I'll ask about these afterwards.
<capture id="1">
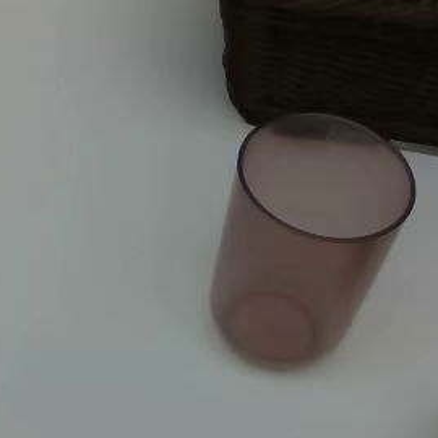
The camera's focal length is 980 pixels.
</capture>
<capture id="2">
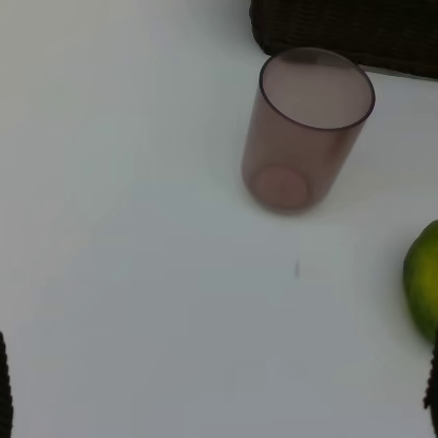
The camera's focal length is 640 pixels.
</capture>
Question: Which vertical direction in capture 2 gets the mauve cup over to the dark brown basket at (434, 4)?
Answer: up

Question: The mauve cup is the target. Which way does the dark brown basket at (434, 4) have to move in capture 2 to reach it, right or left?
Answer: left

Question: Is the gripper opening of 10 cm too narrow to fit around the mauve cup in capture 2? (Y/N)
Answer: N

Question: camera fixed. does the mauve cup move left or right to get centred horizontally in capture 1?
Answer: left

